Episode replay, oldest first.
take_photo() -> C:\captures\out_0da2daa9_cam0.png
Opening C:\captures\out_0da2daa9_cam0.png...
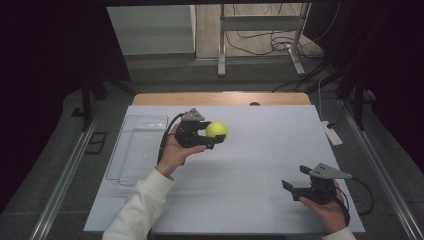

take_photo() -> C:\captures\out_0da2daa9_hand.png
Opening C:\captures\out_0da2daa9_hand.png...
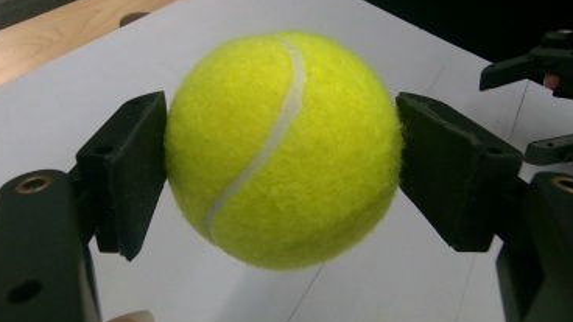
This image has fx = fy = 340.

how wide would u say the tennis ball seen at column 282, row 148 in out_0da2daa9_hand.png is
Maybe 5.9 cm.
